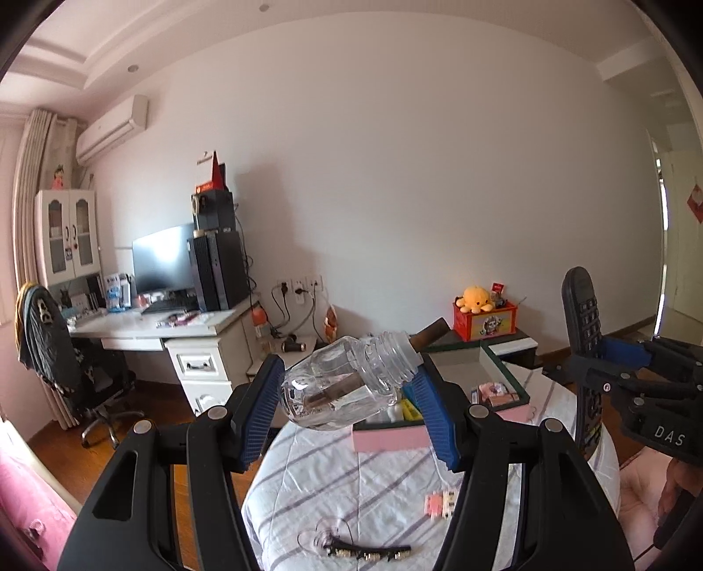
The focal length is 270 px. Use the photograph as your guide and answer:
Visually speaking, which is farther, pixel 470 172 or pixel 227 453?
pixel 470 172

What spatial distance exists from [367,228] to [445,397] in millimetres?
1373

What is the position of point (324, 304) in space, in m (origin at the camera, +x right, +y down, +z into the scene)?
(-0.111, 0.084, 1.492)

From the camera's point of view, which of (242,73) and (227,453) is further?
(242,73)

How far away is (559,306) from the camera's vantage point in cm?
144.5

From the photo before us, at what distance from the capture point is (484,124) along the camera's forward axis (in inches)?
49.14

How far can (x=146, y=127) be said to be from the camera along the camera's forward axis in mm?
1297

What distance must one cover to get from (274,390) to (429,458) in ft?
1.096

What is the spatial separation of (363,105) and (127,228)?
179.1cm

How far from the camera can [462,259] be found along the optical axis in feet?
4.648

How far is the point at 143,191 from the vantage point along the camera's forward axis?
1400mm

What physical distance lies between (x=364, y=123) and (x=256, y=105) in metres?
0.655

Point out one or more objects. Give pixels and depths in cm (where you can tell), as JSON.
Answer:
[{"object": "remote", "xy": [585, 325]}, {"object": "pink-and-white clip", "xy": [440, 505], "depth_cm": 22.2}, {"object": "open compartmented box", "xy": [483, 374], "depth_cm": 49.6}, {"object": "clear glass bottle", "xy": [347, 388]}, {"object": "bed", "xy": [352, 483], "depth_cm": 29.3}, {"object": "black hair clip", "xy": [369, 551]}]

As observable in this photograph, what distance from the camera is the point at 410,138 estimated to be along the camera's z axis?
129.8cm

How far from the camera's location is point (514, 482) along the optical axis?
0.231 metres

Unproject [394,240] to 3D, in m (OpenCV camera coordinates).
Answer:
(0.262, -0.260, 1.412)

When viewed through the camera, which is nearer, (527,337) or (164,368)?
(527,337)

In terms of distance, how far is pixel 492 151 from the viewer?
4.203 feet
